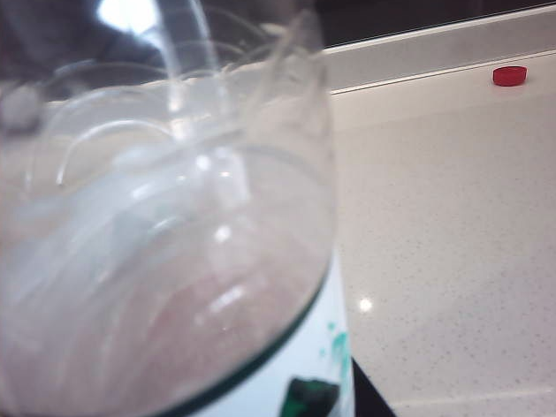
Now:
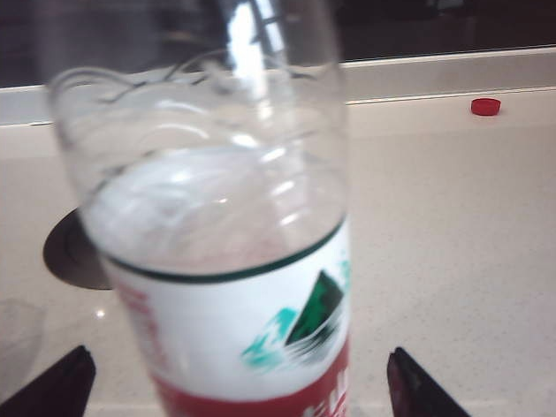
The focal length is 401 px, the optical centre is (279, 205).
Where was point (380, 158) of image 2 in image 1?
[391, 149]
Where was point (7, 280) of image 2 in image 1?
out of view
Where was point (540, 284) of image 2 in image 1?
out of view
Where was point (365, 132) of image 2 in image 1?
[372, 119]
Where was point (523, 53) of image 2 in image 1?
[544, 11]
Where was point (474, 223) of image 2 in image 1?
[511, 219]
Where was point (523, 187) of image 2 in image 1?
out of view
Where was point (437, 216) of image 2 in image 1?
[466, 213]
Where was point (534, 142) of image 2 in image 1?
out of view
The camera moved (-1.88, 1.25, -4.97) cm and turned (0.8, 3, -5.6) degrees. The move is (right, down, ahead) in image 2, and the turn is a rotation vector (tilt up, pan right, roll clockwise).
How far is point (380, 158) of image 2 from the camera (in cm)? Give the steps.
Same point in image 1: (391, 149)
Lens distortion: small
With the camera's turn undone = (391, 149) rotated by (-0.8, -3, 5.6) degrees = (373, 165)
Parallax in x = 373 - 380 = -7 px, too small to triangulate
Depth ≈ 43.2 cm
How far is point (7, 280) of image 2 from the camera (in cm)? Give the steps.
Same point in image 1: out of view, so can't triangulate
Depth ≈ 29.3 cm
